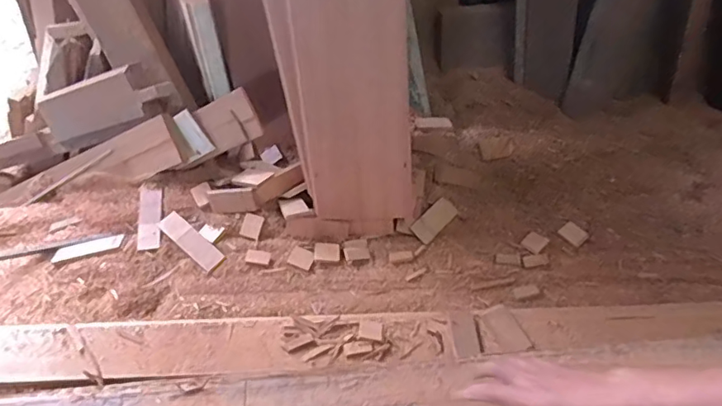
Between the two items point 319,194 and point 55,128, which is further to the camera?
point 55,128

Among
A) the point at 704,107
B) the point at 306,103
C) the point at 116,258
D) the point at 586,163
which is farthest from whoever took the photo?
the point at 704,107

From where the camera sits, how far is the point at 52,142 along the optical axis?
1.243m

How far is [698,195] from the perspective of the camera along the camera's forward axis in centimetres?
116.5

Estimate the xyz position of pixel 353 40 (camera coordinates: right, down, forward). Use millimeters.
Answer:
(-13, -264, 857)

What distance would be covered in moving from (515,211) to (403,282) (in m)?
0.292

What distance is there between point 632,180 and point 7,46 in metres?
2.342

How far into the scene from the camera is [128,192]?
1.144 meters

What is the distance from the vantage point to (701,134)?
1.297 metres

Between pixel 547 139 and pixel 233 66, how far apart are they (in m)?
0.747

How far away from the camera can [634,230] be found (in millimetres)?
1082

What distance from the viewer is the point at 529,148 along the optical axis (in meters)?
1.224

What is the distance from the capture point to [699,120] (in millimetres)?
1338

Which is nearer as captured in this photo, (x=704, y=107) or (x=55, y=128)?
(x=55, y=128)

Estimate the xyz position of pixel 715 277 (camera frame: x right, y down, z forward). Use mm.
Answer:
(693, 146, 1028)

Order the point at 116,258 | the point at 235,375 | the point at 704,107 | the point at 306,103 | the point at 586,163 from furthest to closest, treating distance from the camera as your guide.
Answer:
the point at 704,107 → the point at 586,163 → the point at 116,258 → the point at 306,103 → the point at 235,375

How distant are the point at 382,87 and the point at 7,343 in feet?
2.529

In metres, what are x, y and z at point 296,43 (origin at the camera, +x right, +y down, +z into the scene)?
(-0.107, -0.267, 0.879)

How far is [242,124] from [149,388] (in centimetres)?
51.7

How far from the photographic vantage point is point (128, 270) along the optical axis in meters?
1.040

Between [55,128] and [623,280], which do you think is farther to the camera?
[55,128]

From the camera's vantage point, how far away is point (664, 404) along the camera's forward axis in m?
0.499

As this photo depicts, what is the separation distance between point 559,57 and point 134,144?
0.993m
